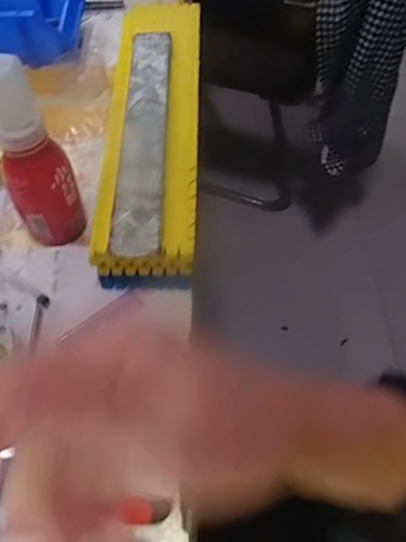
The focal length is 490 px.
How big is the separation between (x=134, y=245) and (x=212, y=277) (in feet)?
3.40

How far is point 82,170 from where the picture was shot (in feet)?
1.69

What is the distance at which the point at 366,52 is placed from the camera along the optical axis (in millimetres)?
873

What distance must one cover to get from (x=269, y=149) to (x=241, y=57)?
0.43m

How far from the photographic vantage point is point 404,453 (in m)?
0.30

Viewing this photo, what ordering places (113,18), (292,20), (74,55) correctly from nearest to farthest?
(74,55)
(113,18)
(292,20)

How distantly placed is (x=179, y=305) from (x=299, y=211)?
1.07m

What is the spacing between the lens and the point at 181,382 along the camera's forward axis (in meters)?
0.20

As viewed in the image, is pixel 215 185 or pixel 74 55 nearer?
pixel 74 55

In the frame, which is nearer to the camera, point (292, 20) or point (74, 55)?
point (74, 55)

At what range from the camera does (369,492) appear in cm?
30.4

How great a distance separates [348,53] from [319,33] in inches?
2.58

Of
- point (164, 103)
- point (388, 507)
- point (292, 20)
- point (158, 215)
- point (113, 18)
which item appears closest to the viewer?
point (388, 507)

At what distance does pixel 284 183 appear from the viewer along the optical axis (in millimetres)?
1415

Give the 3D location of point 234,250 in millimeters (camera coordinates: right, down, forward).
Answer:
(89, -67, 1436)

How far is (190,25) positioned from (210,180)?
3.174 feet

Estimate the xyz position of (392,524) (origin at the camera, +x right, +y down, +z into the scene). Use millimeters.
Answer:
(102, 135, 301)

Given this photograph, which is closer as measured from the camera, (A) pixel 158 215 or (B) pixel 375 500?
(B) pixel 375 500

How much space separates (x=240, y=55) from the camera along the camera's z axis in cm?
100.5

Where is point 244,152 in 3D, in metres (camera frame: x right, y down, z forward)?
(0.125, -0.368, 1.493)

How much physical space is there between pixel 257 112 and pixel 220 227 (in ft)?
1.30

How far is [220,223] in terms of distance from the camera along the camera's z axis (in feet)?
4.73

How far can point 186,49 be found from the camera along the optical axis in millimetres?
517
